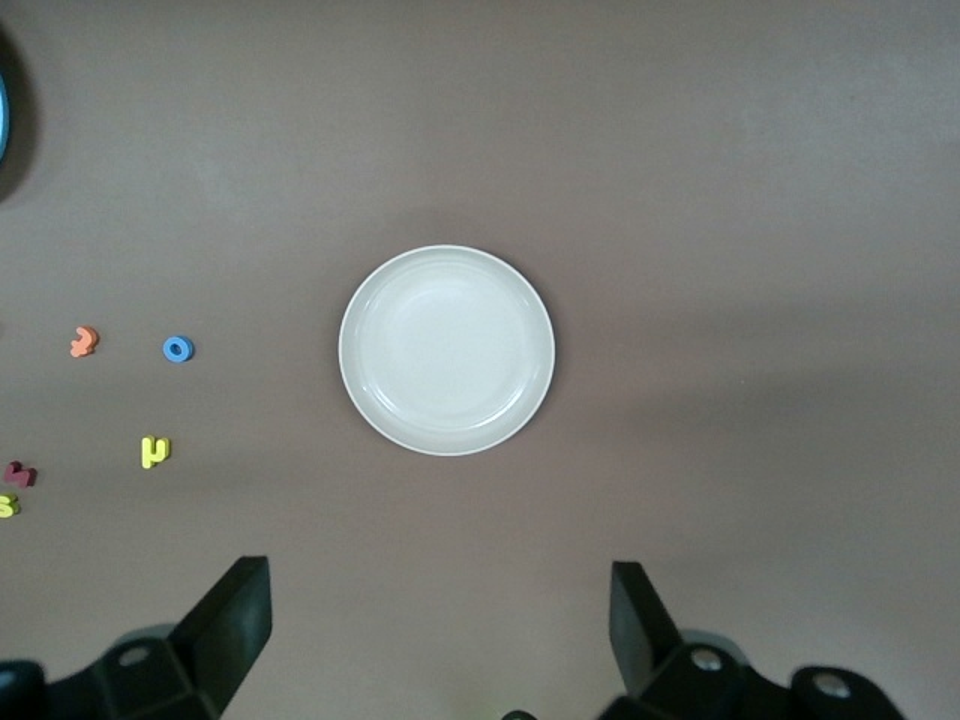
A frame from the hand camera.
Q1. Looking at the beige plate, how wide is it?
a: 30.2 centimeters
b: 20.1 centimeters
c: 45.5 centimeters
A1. b

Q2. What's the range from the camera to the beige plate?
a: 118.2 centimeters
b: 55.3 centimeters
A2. b

